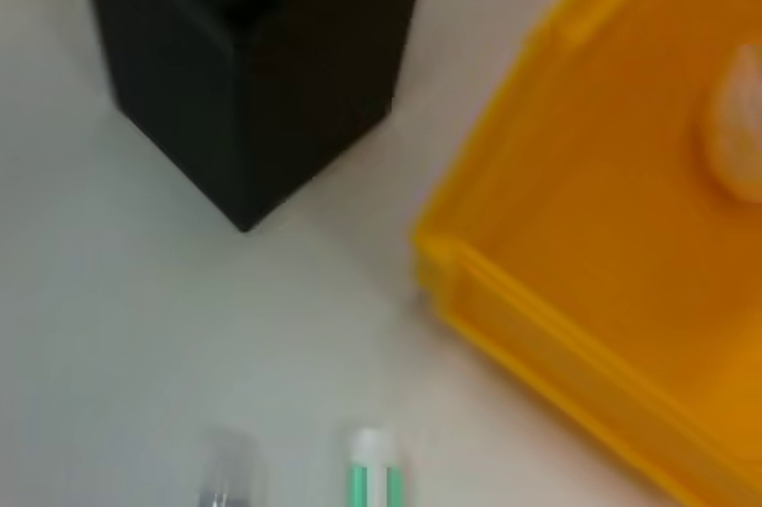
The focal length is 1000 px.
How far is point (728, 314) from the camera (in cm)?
32.5
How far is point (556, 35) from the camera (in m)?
0.243
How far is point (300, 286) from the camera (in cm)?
33.8
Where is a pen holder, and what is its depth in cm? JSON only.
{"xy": [250, 55], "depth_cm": 26.2}
